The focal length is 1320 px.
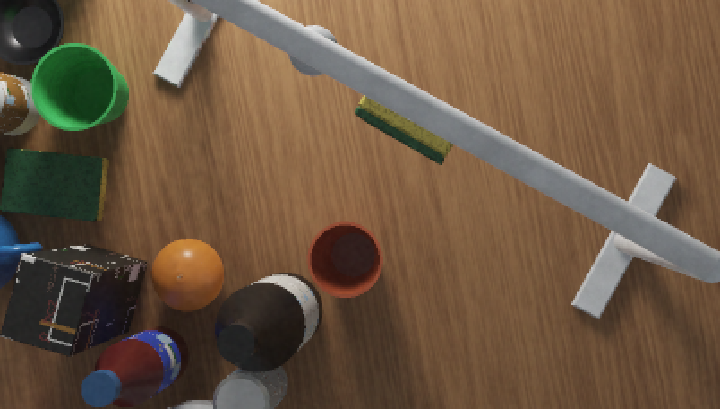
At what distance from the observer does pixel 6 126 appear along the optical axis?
1.292 meters

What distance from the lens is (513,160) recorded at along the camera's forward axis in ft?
2.805

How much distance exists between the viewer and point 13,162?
1.338 meters

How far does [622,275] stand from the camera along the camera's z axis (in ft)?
4.296

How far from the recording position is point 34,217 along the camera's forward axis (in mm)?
1364

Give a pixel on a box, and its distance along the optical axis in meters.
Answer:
(72, 298), 1.151 meters

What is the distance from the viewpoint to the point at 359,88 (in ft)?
2.843

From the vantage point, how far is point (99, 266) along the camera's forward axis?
3.974 ft

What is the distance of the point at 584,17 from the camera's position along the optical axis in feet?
4.333

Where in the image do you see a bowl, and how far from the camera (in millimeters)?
[24, 24], 1359 millimeters
